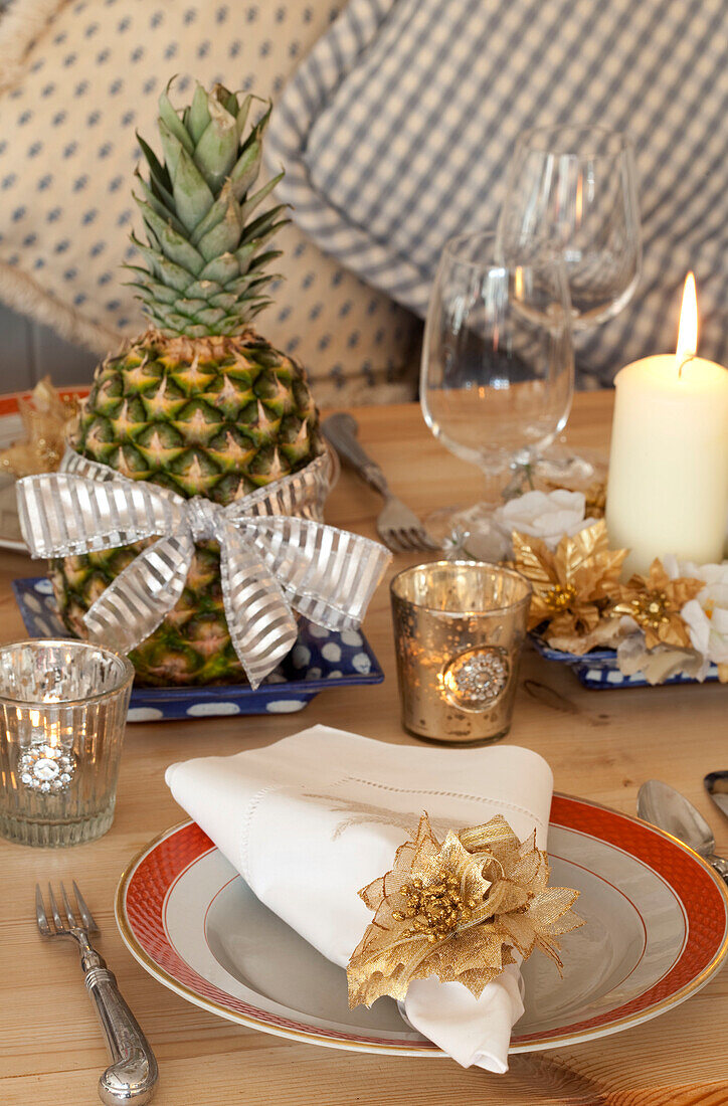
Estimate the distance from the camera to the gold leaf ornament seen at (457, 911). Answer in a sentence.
The range from the camera to the gold leaf ornament seen at (457, 911) is 69 cm.

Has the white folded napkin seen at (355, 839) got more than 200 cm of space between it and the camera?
No

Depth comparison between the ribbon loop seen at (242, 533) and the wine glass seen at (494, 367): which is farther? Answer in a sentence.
Of the ribbon loop seen at (242, 533) and the wine glass seen at (494, 367), the one farther from the camera is the wine glass.

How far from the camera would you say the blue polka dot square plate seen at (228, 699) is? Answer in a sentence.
The camera's distance to the blue polka dot square plate seen at (228, 699) comes out to 92 cm.

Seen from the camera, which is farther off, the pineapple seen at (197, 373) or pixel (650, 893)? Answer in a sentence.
Between the pineapple seen at (197, 373) and pixel (650, 893), the object deeper in the scene is the pineapple seen at (197, 373).

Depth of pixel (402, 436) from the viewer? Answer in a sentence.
The photo places pixel (402, 436) at a depth of 137 cm.

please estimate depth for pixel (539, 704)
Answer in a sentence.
Looking through the camera, pixel (539, 704) is about 96 cm away.

